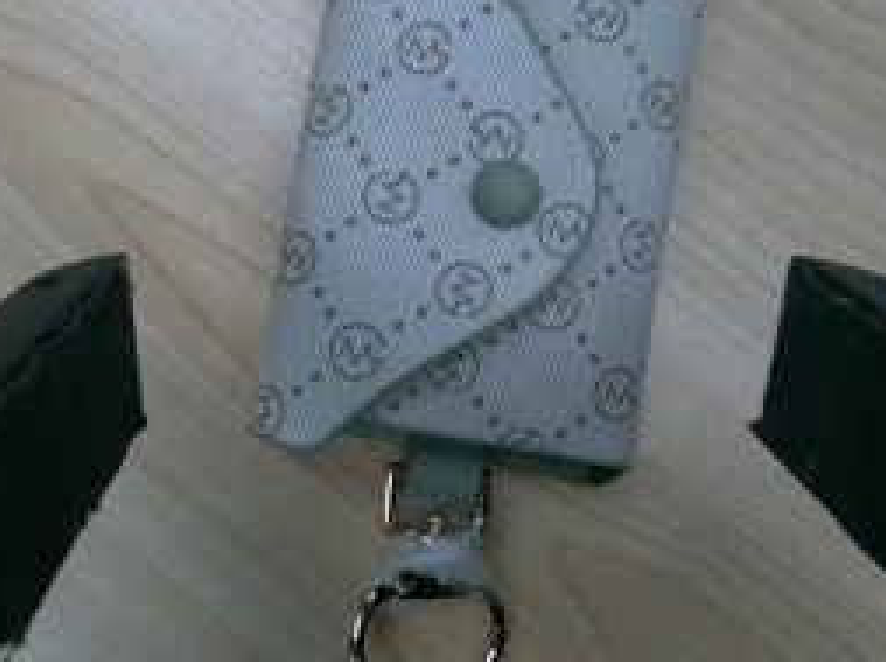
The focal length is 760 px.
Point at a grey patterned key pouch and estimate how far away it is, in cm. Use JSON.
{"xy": [481, 173], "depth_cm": 11.6}
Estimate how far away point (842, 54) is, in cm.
14.7
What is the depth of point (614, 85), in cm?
12.5
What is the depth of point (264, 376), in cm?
11.9
